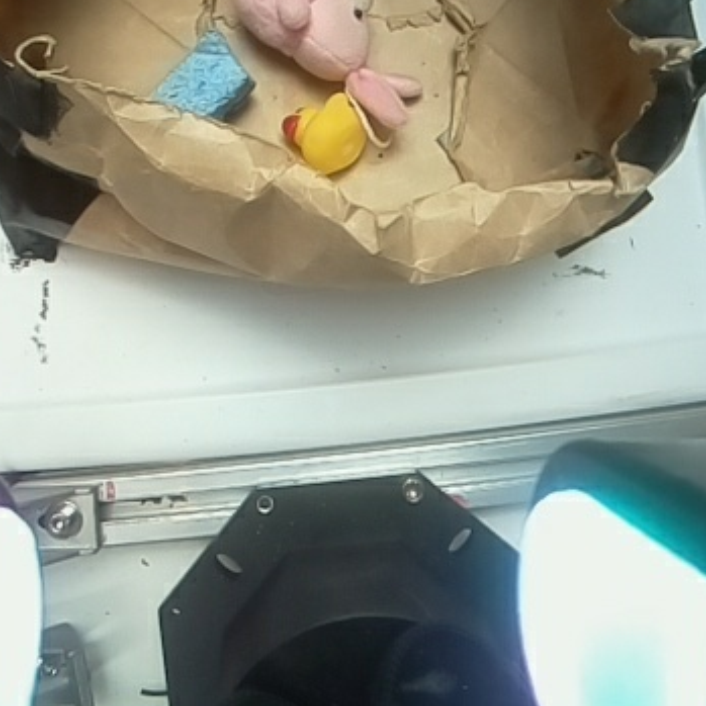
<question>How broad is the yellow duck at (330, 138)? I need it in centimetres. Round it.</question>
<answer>3 centimetres.</answer>
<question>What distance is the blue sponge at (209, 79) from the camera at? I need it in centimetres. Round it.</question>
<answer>28 centimetres.</answer>
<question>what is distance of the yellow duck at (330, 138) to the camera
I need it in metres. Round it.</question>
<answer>0.28 metres.</answer>
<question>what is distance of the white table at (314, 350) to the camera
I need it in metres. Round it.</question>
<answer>0.29 metres.</answer>
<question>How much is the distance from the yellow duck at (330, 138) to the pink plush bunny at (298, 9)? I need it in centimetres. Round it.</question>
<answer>5 centimetres.</answer>
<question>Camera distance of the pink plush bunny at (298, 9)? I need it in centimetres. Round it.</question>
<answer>27 centimetres.</answer>
